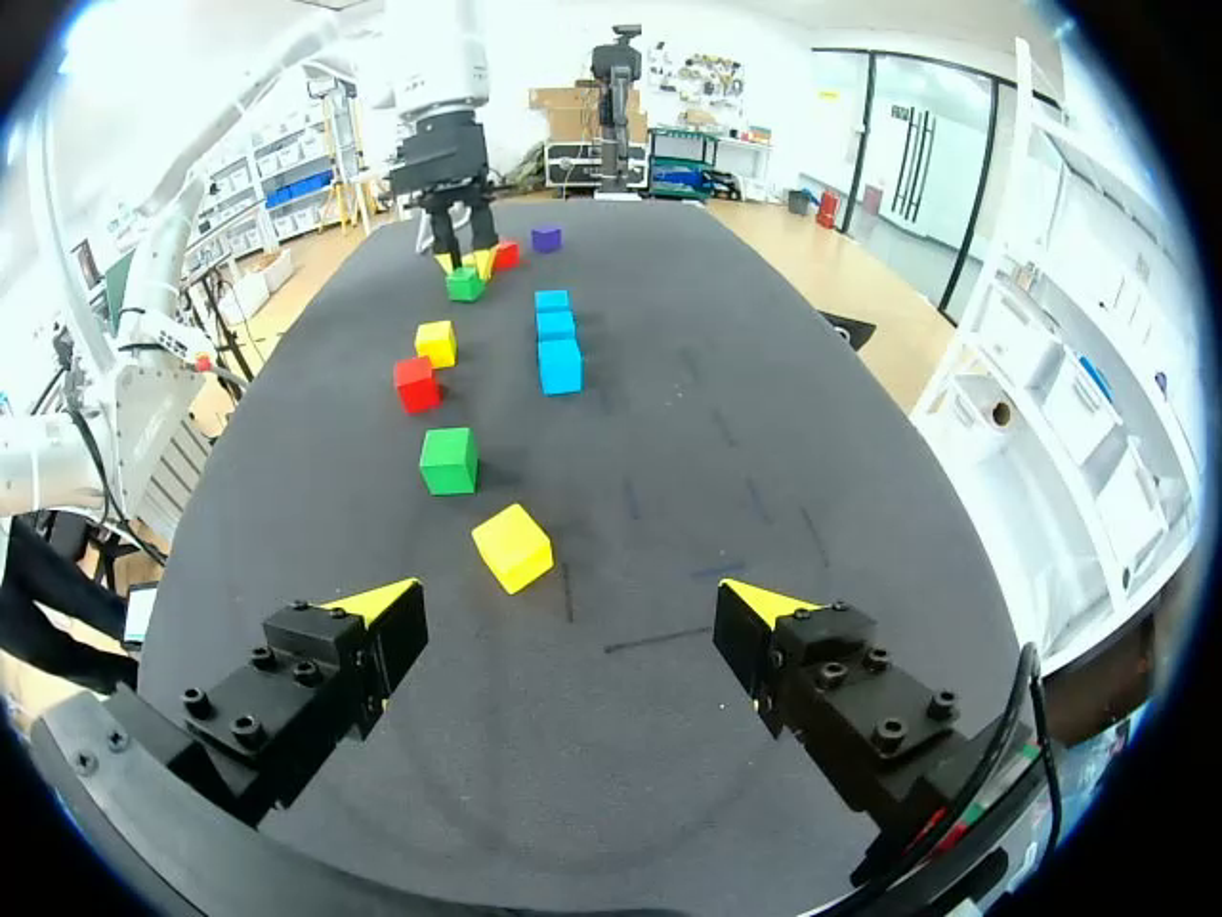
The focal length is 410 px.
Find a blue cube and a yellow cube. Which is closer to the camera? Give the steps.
Blue cube: at (558, 354), depth ≈ 29.9 cm
Yellow cube: at (516, 549), depth ≈ 19.1 cm
Depths: 19.1 < 29.9
Closer: yellow cube
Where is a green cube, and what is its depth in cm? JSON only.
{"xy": [447, 453], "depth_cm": 23.3}
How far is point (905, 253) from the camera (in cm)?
258.6
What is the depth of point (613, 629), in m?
0.193
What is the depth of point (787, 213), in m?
3.449
